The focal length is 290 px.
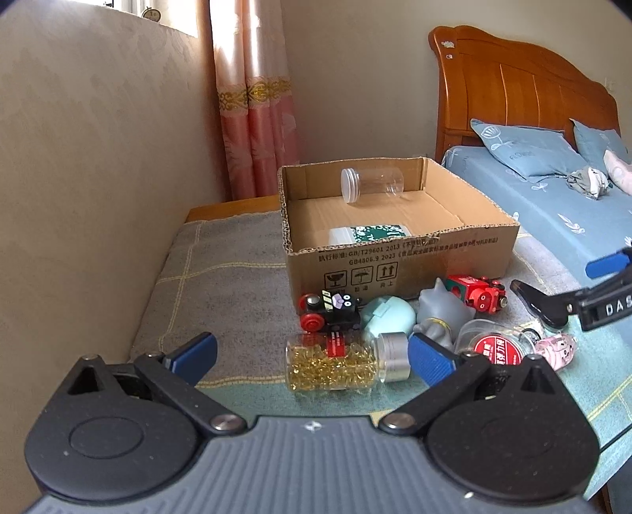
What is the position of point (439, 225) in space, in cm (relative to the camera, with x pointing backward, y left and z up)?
(-38.0, -17.6, 5.4)

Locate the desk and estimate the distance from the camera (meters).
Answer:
(221,269), 0.350 meters

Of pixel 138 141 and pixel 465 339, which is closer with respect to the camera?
pixel 465 339

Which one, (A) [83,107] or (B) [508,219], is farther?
(B) [508,219]

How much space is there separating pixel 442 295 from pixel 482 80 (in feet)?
4.595

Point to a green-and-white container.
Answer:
(367, 233)

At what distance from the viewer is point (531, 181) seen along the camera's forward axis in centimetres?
85.6

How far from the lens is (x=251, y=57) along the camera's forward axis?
545mm

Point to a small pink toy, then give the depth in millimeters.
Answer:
(555, 348), 188 millimeters

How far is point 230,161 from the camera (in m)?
0.720

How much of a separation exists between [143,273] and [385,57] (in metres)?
1.371

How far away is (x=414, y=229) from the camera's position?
1.231ft

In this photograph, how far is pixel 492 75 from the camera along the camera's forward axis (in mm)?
1022

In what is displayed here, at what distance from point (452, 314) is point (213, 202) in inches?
23.07

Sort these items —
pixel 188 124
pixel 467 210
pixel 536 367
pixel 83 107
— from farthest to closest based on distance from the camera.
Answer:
pixel 188 124 → pixel 467 210 → pixel 83 107 → pixel 536 367

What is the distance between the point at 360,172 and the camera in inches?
17.90

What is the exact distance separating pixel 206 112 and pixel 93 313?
57.3 cm

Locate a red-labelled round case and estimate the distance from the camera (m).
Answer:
(494, 344), 0.194 m

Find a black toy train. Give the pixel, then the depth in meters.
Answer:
(330,310), 0.227 meters

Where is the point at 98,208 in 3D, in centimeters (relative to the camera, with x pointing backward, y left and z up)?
(-22.7, 20.8, 5.5)

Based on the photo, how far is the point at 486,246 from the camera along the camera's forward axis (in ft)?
0.876

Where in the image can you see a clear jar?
[371,185]

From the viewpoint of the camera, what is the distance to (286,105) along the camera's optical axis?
3.182 ft
